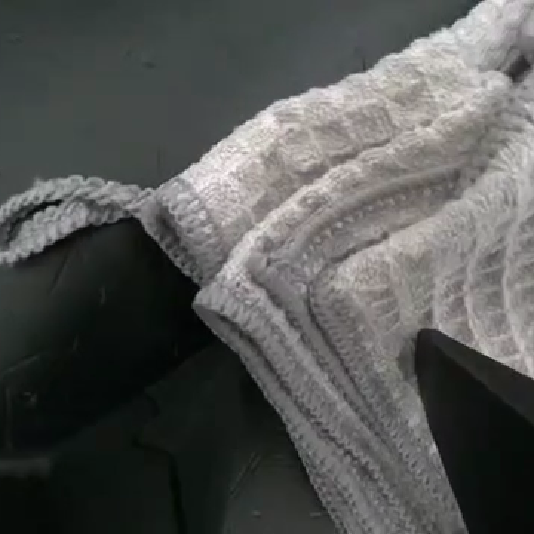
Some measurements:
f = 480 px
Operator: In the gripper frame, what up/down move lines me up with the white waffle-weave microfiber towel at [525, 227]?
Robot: Up 0.026 m.
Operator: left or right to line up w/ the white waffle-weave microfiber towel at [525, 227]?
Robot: Right.
